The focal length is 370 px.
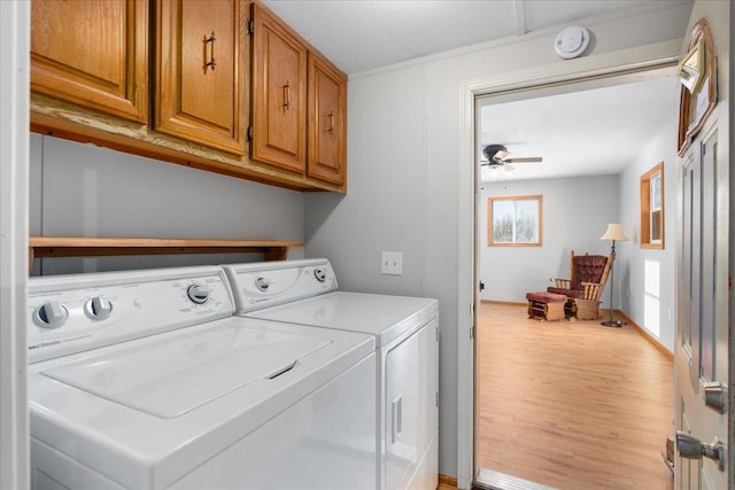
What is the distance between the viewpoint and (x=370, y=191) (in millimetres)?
2004

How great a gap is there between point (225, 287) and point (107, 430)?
0.82m

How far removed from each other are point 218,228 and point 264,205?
0.32 meters

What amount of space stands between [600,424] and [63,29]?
321 cm

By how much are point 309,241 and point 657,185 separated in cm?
457

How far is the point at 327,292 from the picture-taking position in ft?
6.32

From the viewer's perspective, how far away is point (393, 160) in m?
1.94

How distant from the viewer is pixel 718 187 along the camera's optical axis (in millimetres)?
704

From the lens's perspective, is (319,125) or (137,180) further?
(319,125)

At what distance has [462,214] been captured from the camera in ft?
5.82

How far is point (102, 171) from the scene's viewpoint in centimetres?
122

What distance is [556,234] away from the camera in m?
6.63

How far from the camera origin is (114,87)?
3.10ft

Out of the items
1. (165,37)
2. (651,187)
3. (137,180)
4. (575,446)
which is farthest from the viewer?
(651,187)

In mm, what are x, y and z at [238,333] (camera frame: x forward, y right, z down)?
(1117, -395, 271)

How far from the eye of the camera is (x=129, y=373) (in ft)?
2.56

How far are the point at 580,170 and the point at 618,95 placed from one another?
10.6ft

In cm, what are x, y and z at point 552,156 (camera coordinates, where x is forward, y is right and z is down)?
(500, 254, -121)

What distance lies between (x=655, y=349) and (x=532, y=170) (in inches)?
119

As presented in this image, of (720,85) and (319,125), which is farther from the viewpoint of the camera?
(319,125)

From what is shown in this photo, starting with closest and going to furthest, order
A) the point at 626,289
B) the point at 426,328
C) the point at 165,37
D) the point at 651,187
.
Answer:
the point at 165,37 → the point at 426,328 → the point at 651,187 → the point at 626,289

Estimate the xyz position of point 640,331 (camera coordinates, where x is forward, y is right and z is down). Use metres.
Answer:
(4.87, 3.64, 1.15)

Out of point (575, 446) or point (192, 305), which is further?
point (575, 446)
